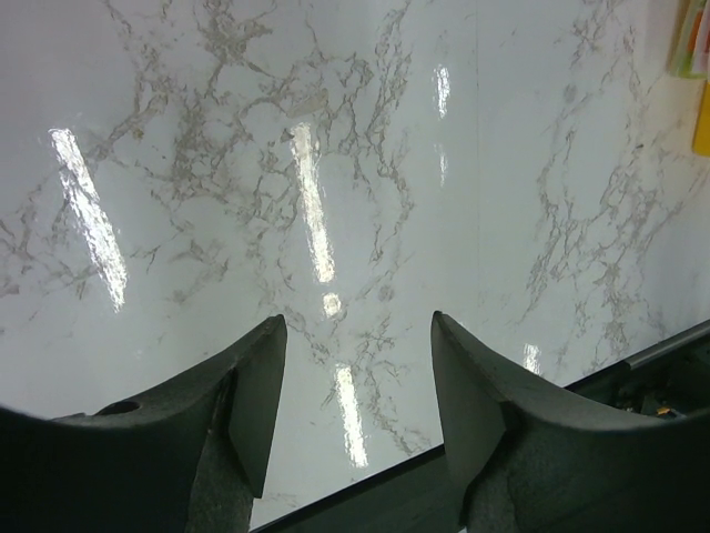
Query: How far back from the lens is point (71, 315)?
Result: 22.8 centimetres.
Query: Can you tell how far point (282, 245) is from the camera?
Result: 26.2 centimetres.
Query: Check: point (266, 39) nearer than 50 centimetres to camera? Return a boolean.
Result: True
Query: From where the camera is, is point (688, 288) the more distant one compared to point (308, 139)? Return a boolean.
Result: True
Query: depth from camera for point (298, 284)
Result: 27.6 centimetres.
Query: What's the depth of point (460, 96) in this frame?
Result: 27.4 centimetres.
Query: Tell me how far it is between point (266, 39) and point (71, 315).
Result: 17.7 centimetres.
